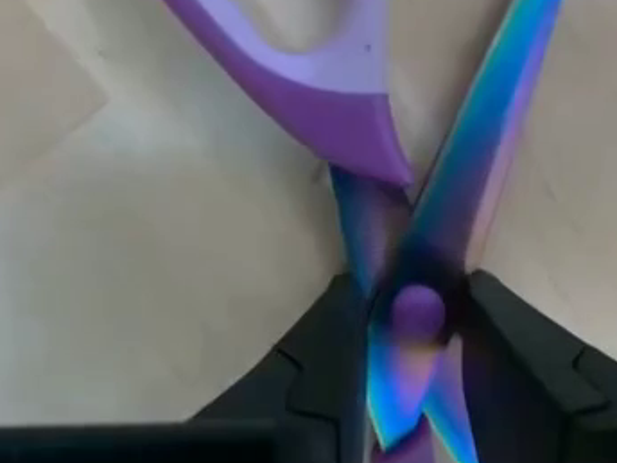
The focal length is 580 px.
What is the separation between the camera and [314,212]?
10.5 cm

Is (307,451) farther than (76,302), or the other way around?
(76,302)

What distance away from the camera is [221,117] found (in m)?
0.102

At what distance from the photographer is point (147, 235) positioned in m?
0.108

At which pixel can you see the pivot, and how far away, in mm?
[417,314], 99 mm

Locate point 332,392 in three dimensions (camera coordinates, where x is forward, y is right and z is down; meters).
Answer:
(0.065, 0.003, 0.018)

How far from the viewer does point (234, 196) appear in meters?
0.105

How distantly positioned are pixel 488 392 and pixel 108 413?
0.241 ft

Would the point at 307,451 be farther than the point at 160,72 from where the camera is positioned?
No

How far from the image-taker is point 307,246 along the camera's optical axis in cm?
10.7

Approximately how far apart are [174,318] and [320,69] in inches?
2.09

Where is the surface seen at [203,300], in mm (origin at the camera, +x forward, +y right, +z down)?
(110, -19, 13)

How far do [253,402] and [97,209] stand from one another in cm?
5.8

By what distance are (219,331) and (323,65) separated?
0.052 m

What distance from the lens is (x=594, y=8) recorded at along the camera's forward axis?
0.304ft

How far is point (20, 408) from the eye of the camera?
11.8 cm

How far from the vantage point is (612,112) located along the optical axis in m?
0.097
